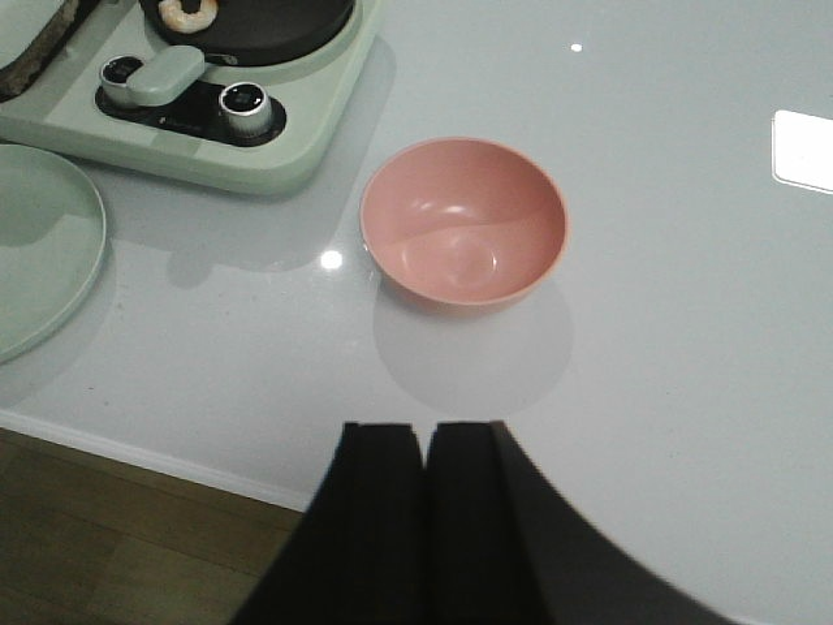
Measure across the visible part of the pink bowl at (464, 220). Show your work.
Actual size ≈ 13.2 cm
Opposite edges: (361, 222), (566, 222)
Apparent size = 566 − 361 = 205 px
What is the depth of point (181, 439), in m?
0.39
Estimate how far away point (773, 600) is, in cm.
35.3
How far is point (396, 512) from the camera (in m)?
0.09
